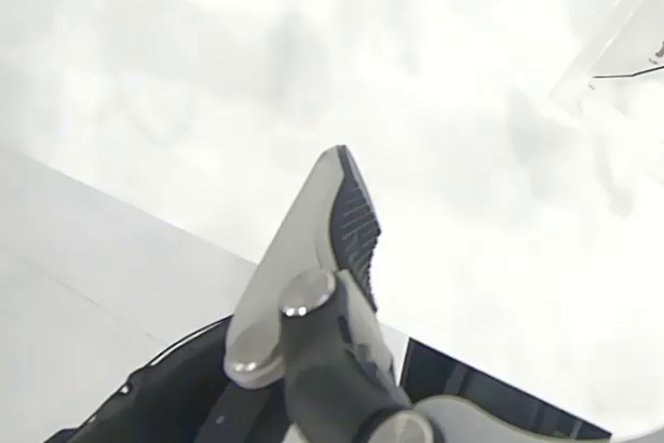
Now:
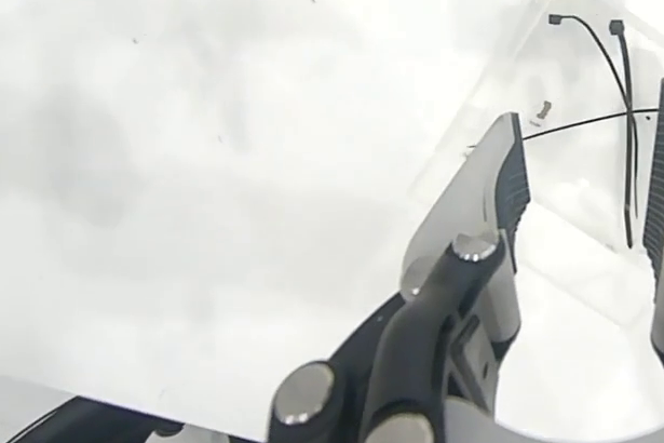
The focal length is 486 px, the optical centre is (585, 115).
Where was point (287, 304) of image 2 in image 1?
[429, 207]
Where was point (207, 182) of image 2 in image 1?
[382, 96]
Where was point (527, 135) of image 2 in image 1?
[646, 69]
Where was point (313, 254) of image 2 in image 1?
[454, 165]
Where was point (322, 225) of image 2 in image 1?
[463, 140]
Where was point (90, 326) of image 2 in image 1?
[283, 210]
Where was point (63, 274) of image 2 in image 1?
[270, 165]
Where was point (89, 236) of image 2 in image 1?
[293, 135]
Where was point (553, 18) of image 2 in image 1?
out of view
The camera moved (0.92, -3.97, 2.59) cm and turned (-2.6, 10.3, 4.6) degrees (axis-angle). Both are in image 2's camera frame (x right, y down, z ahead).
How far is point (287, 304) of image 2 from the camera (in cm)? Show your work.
Same point in image 1: (429, 207)
Lens distortion: small
With the camera's turn undone = (429, 207) rotated by (2.6, -10.3, -4.6) degrees = (335, 207)
Shift in y = 207 - 304 = -97 px
Pixels from centre = 207 - 115 = 92 px
Depth = (focal length * move down - pixels from centre * move ahead) / shift = (486 * (-3.97) - 92 * 2.59) / (-97) = (-1929.42 - 238.28) / (-97) = -2167.7 / (-97) = 22.3 cm
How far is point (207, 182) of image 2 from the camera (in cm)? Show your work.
Same point in image 1: (382, 96)
Lens distortion: small
With the camera's turn undone = (382, 96) rotated by (2.6, -10.3, -4.6) degrees = (267, 93)
Shift in y = 93 - 182 = -89 px
Pixels from centre = 93 - 115 = -22 px
Depth = (focal length * move down - pixels from centre * move ahead) / shift = (486 * (-3.97) - (-22) * 2.59) / (-89) = (-1929.42 - (-56.98)) / (-89) = -1872.44 / (-89) = 21.0 cm
